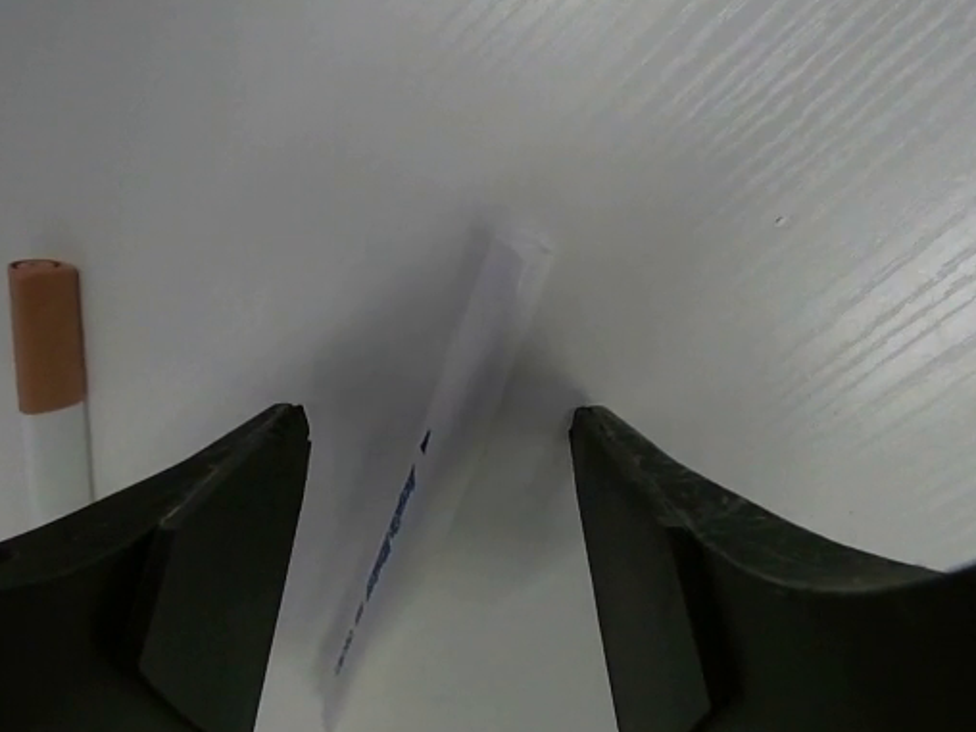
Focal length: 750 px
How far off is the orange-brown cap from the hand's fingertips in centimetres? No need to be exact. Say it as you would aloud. eight centimetres
